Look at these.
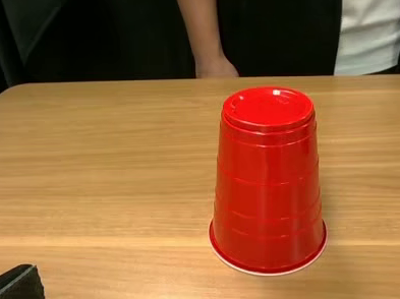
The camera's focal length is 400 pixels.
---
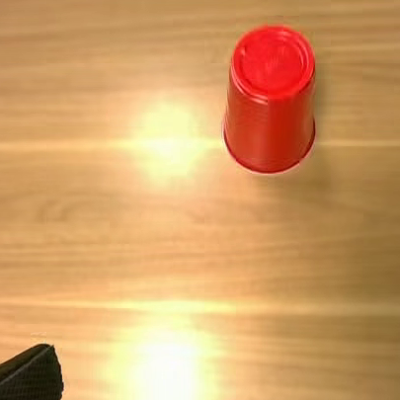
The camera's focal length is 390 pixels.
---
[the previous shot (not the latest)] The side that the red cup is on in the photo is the right.
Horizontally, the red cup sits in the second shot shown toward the right.
